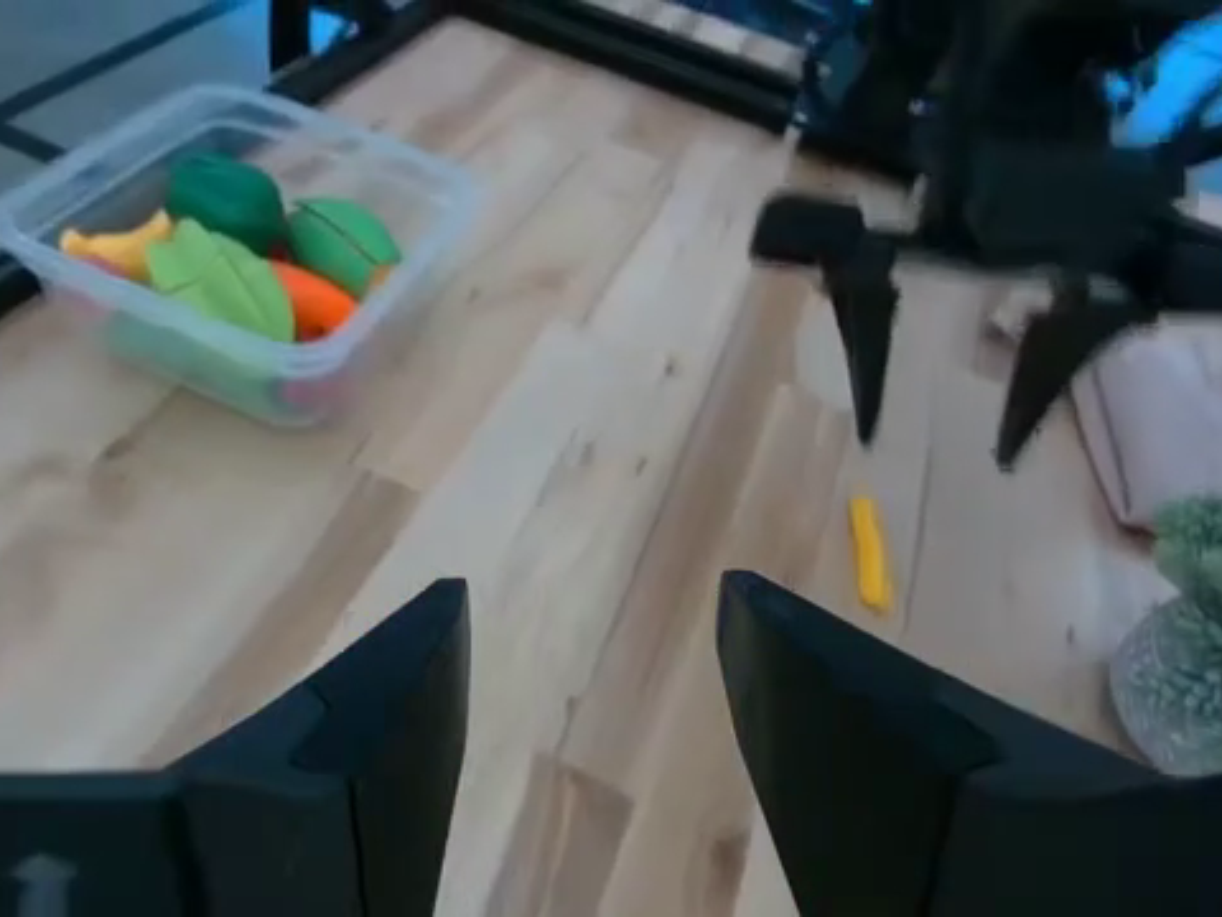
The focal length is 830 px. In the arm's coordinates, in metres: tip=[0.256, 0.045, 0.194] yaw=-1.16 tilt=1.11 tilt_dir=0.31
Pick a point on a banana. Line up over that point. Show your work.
Banana: pixel (864, 551)
Going straight down, the gripper lands: below the image
Error right in the image ≈ 0.194 m
Error up in the image ≈ 0.178 m
Image right, in the arm's axes = (cos(yaw), sin(yaw)) = (cos(-1.16), sin(-1.16)) = (0.399, -0.917)
Image up, in the arm's axes = (-sin(yaw), cos(yaw)) = (0.917, 0.399)
Move = error right * image right + error up * image up = 0.194 * (0.399, -0.917) + 0.178 * (0.917, 0.399) = (0.241, -0.107) m
Target = tip + move = (0.256, 0.045) + (0.241, -0.107) = (0.497, -0.062) m
Length of the move = sqrt(0.241^2 + (-0.107)^2) = 0.264 m
Lined up before moving (within 0.02 m)? 0.264 >= 0.02, so no
